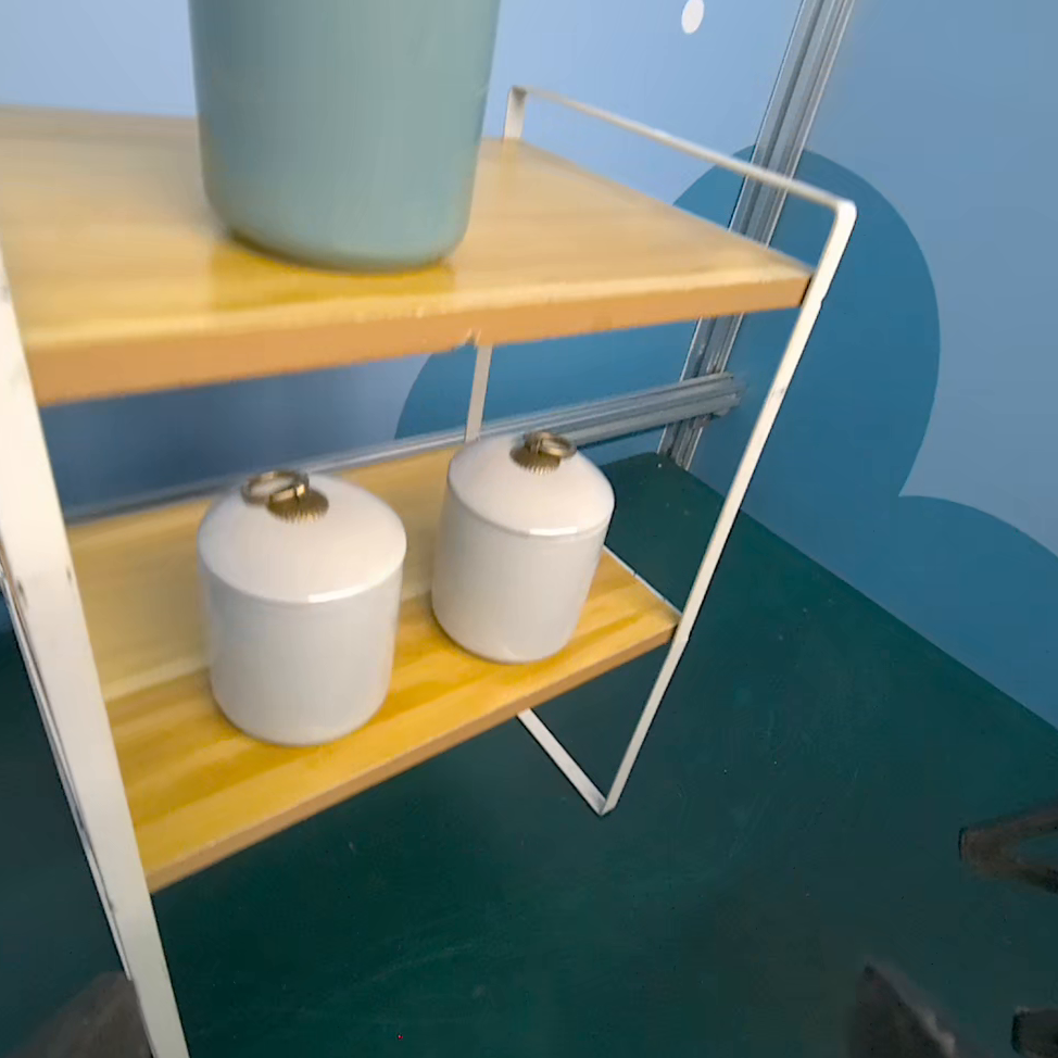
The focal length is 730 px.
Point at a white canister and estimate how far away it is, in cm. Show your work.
Position in the image: (301, 544)
Edge pixels: (301, 474), (301, 744)
Size in pixels = 744 - 474 = 270 px
Real size ≈ 9.6 cm
Distance = focal length × real size / size in pixels = 730 × 9.6 / 270 = 26.0 cm
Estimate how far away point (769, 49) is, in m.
0.72
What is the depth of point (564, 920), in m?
0.42
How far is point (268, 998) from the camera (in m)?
0.36
